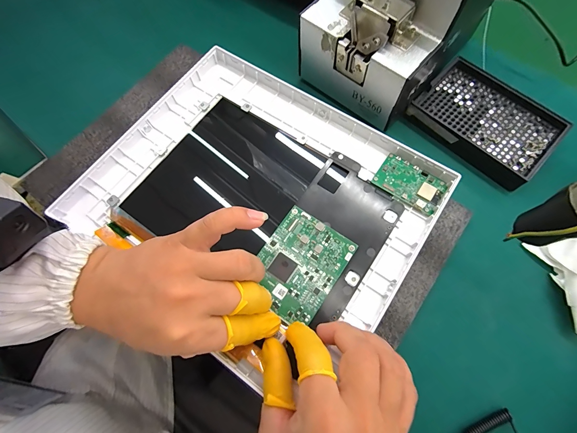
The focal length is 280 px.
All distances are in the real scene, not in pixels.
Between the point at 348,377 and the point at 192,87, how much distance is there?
33.5 centimetres

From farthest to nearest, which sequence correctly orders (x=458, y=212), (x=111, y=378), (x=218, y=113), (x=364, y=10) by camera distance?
(x=218, y=113) > (x=111, y=378) > (x=458, y=212) > (x=364, y=10)

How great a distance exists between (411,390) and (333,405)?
65mm

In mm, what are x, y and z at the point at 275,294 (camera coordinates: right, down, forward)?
(-11, 66, 241)

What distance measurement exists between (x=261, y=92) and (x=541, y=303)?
13.85 inches

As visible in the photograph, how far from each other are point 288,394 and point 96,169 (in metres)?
0.278

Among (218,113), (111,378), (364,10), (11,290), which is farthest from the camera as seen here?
(218,113)

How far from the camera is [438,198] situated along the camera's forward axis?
27.0 centimetres

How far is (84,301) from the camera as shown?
7.30 inches

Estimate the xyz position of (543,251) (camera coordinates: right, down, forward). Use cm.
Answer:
(23.7, 3.3, 26.3)

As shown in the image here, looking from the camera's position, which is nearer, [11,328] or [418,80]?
[11,328]

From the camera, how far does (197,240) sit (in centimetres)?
18.7

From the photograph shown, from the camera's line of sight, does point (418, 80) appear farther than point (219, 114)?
No

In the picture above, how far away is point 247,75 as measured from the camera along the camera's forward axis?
33.5cm

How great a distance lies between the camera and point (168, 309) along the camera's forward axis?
0.546 feet

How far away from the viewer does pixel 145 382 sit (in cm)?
38.3

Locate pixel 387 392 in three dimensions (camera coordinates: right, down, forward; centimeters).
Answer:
(6.1, 10.9, 17.6)

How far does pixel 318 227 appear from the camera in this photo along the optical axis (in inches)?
10.20

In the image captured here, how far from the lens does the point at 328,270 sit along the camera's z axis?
24.7cm

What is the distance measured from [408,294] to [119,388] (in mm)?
404

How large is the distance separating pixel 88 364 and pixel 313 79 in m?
0.486

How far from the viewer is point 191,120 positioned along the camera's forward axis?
0.317 meters

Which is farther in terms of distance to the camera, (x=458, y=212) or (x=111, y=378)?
(x=111, y=378)
